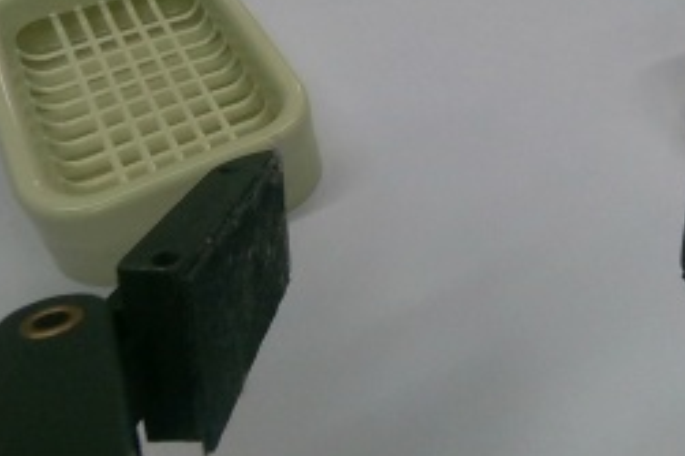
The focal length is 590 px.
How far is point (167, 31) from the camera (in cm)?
22.7
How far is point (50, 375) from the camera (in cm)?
5.6
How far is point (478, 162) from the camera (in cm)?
21.4
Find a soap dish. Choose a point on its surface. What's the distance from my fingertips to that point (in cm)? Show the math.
Where the fingertips would meet: at (476, 192), depth ≈ 11.4 cm
Soap dish: at (143, 86), depth ≈ 20.6 cm
Forward = object depth - fingertip depth = 20.6 - 11.4 = 9.2 cm
Right of the fingertips ≈ -10.8 cm
Down from the fingertips ≈ -3.1 cm
Straight-line distance = √(forward² + right² + down²) = √(9.2² + (-10.8)² + (-3.1)²) = 14.5 cm
